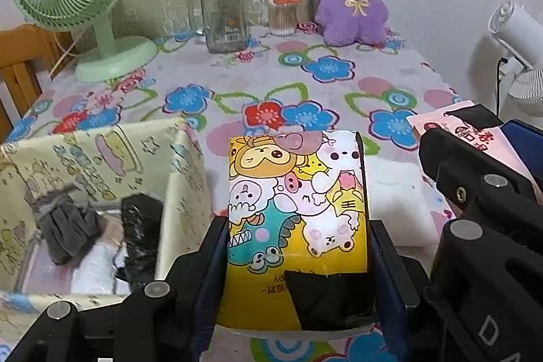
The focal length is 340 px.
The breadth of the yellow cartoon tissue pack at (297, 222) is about 1.8 in.
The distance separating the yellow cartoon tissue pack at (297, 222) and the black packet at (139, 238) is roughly 6.9 in.
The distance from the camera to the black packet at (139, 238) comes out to 8.9 in.
